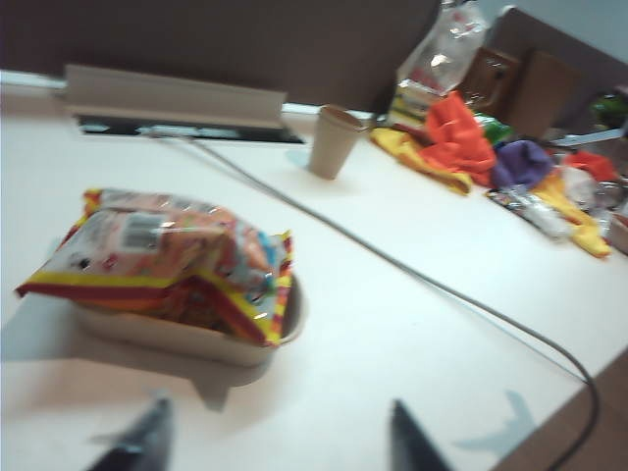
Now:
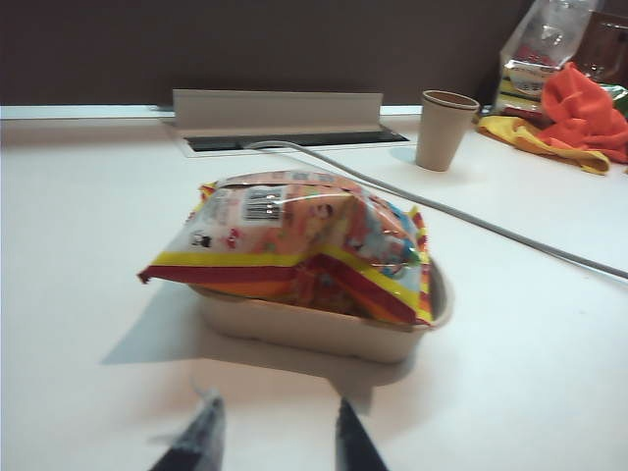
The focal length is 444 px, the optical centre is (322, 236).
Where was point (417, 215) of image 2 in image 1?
[287, 240]
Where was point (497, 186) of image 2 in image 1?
[374, 200]
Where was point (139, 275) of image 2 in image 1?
[17, 289]
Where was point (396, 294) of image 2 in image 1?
[253, 319]
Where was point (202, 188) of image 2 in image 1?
[86, 197]
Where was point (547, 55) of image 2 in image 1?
[436, 80]
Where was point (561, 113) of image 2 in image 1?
[440, 136]
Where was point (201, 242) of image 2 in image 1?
[79, 264]
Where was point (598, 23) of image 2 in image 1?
[483, 58]
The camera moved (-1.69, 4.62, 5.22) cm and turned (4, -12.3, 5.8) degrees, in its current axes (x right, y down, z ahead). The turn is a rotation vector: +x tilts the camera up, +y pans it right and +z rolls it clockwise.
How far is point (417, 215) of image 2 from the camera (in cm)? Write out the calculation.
Same point in image 1: (287, 240)
Lens distortion: small
Corrected for the turn = (287, 240) rotated by (-4, 12.3, -5.8) degrees = (385, 270)
Disparity in y = 270 - 215 = 55 px
Pixels from centre = 270 - 236 = 34 px
Depth = (focal length * move down - pixels from centre * move ahead) / disparity = (444 * 4.62 - 34 * 5.22) / 55 = (2051.28 - 177.48) / 55 = 1873.8 / 55 = 34.1 cm
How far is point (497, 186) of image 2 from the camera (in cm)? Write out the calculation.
Same point in image 1: (374, 200)
Lens distortion: small
Corrected for the turn = (374, 200) rotated by (-4, 12.3, -5.8) degrees = (472, 220)
Disparity in y = 220 - 186 = 34 px
Pixels from centre = 220 - 236 = -16 px
Depth = (focal length * move down - pixels from centre * move ahead) / disparity = (444 * 4.62 - (-16) * 5.22) / 34 = (2051.28 - (-83.52)) / 34 = 2134.8 / 34 = 62.8 cm
